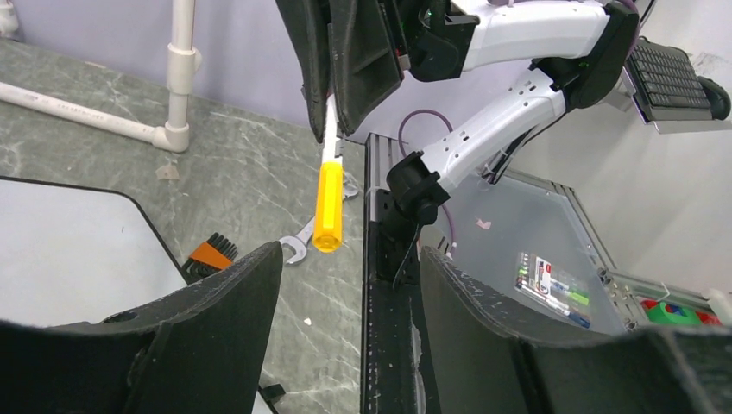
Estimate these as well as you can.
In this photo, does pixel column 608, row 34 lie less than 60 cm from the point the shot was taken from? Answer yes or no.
Yes.

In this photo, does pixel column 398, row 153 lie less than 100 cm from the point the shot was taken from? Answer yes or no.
Yes.

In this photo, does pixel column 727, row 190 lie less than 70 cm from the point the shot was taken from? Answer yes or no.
No.

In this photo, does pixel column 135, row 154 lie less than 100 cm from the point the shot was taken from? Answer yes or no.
Yes.

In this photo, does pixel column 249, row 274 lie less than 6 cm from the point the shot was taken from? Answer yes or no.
No.

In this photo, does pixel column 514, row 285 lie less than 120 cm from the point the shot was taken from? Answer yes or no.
Yes.

